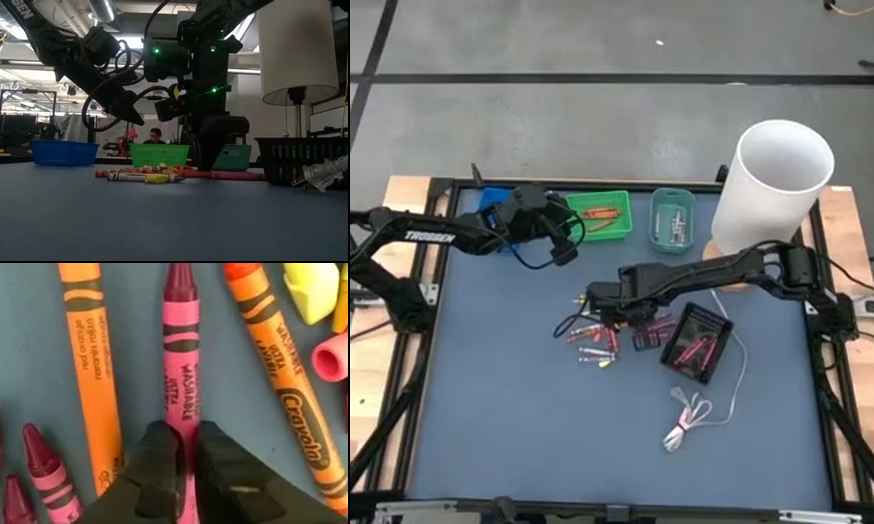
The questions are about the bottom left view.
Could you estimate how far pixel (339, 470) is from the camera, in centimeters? Roughly 12.1 centimeters.
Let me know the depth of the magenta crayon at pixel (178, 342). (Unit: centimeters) Roughly 9.4 centimeters.
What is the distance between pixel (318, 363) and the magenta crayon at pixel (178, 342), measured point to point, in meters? Roughly 0.038 meters.
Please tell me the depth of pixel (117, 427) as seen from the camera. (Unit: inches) Roughly 3.9 inches.
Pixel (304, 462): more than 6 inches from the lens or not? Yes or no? No.
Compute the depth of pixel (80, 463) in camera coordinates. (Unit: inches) Roughly 4.3 inches.
